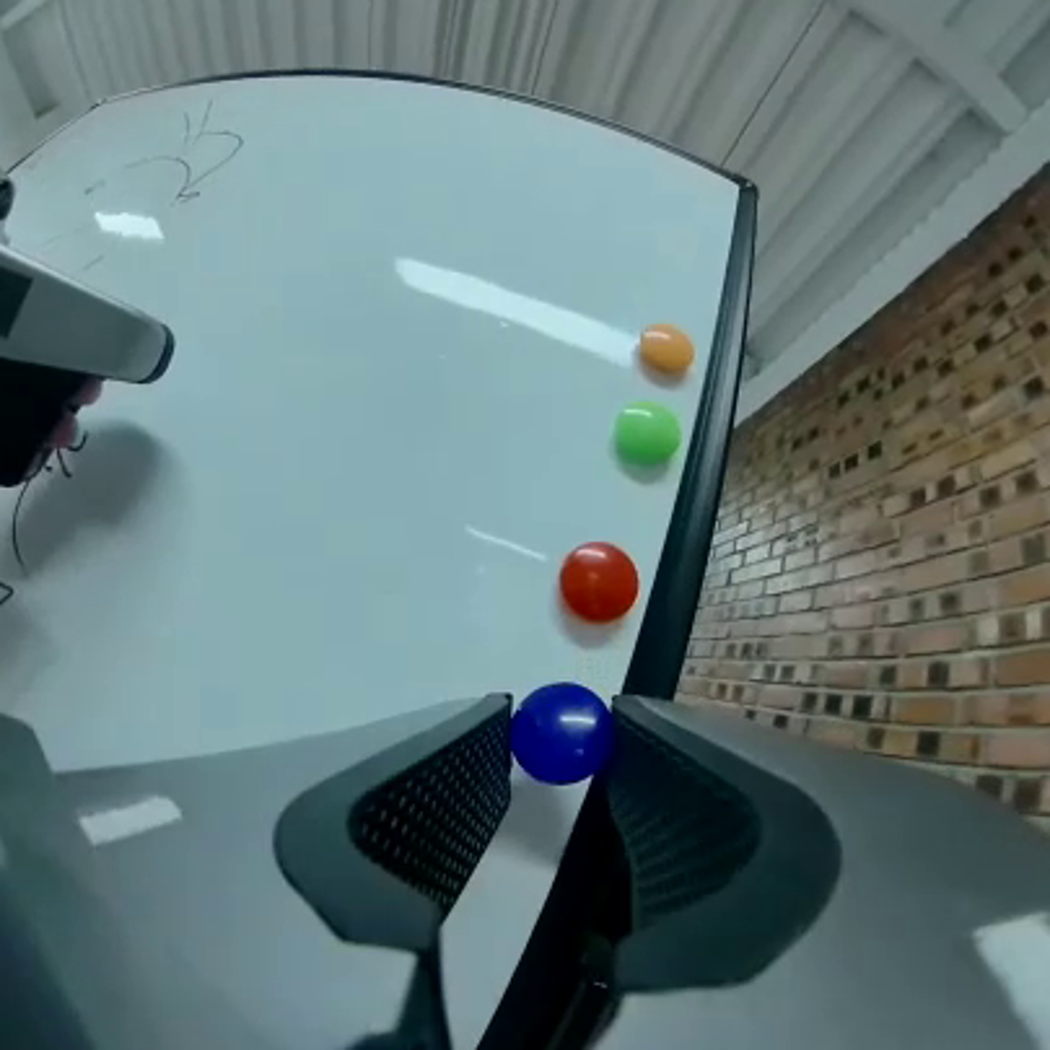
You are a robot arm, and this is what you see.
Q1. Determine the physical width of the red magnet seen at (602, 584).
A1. 2.9 cm

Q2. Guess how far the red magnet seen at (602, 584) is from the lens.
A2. 13.7 cm

